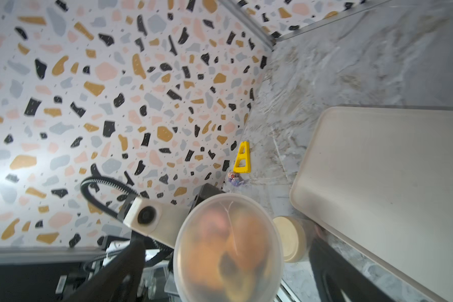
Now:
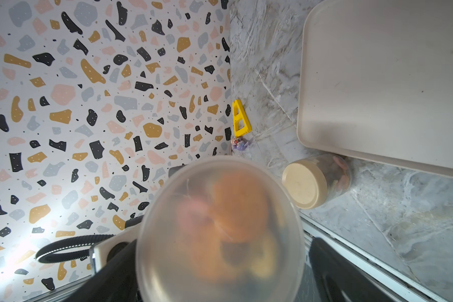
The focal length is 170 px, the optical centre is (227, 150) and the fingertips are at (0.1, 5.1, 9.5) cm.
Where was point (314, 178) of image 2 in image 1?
[297, 237]
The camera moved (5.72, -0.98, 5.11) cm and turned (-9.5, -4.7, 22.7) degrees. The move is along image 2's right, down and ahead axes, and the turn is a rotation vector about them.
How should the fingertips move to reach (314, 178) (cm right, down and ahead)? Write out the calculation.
In image 1: (297, 237)
Lens distortion: small, but non-square pixels can throw off triangulation
Depth ≈ 28.0 cm
Right of the camera ≈ 14.2 cm
Down from the camera ≈ 4.3 cm
Offset = (right, down, depth) − fingertips = (14.2, 4.3, 28.0) − (0.1, 5.1, 9.5) = (14.1, -0.8, 18.5) cm
Would closing now pinch that exact spot? no
